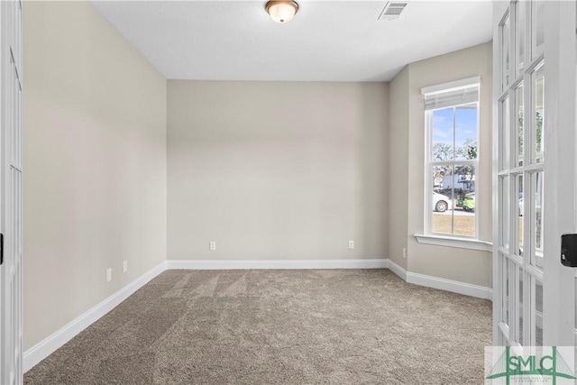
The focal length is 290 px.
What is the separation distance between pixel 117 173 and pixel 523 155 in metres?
3.23

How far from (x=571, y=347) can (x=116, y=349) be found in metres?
2.54

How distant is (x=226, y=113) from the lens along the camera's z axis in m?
4.33

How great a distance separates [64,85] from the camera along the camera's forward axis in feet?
7.32

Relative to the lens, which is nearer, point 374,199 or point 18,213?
point 18,213

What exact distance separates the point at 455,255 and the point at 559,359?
2.90 meters

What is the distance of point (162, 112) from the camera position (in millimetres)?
4160

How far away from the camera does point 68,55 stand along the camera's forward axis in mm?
2271

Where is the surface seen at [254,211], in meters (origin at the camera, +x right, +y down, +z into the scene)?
(-0.50, 0.28, 4.35)

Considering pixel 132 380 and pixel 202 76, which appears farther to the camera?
pixel 202 76

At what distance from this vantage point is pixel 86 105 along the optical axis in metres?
2.49

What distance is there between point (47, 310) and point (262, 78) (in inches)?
141

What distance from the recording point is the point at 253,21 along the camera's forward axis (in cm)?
278

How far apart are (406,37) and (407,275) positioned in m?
2.78

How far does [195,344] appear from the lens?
2197 millimetres

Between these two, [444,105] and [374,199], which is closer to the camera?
[444,105]

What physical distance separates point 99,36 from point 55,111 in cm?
97

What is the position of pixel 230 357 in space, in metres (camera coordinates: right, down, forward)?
(-0.40, 1.15, 2.03)

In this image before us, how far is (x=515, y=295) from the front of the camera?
1.10m

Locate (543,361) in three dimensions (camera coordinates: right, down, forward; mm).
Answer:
(743, 492, 852)

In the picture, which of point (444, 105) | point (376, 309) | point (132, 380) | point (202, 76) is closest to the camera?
point (132, 380)

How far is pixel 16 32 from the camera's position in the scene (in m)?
1.12

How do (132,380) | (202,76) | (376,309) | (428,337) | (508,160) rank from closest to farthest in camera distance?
(508,160) < (132,380) < (428,337) < (376,309) < (202,76)
